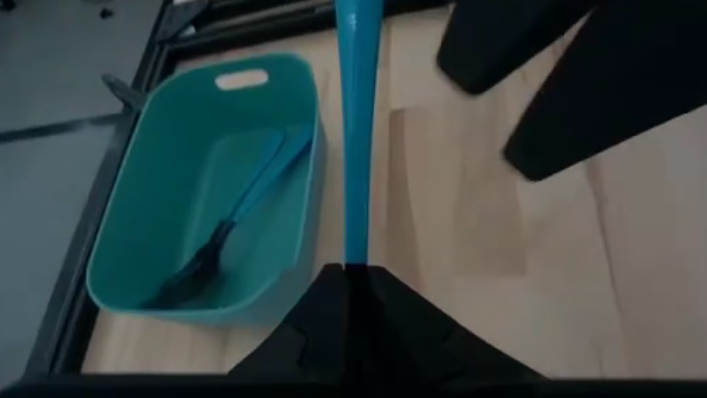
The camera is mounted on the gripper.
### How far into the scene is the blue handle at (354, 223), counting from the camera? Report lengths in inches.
3.9 in.

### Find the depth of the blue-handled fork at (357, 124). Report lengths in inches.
3.8 in.

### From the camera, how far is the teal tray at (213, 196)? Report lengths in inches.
15.3 in.

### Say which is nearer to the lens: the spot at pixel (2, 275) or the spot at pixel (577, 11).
The spot at pixel (577, 11).

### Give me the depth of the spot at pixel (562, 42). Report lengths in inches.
14.8 in.

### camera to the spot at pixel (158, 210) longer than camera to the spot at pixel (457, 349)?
Yes.

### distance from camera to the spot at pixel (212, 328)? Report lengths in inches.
13.1 in.

